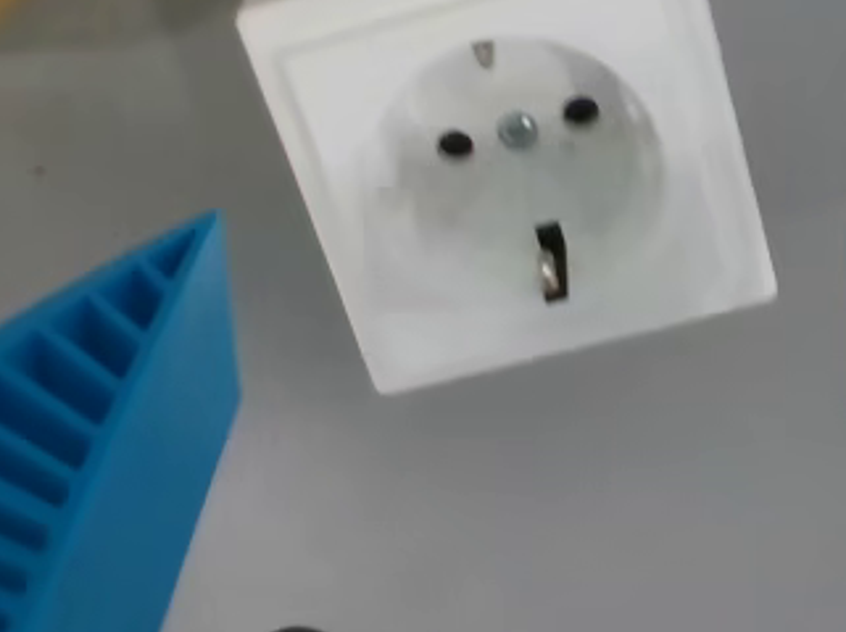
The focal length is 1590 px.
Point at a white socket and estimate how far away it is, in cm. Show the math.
Pixel: (483, 46)
Edges: (293, 164), (717, 58)
Span in the image = √((717 - 293)² + (164 - 58)²) = 437 px
Physical span ≈ 6.0 cm
Distance = focal length · physical span / span in the image = 1590 · 6.0 / 437 = 21.8 cm
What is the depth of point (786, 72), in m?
0.262
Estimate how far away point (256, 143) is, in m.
0.268
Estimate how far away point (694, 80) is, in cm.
21.2
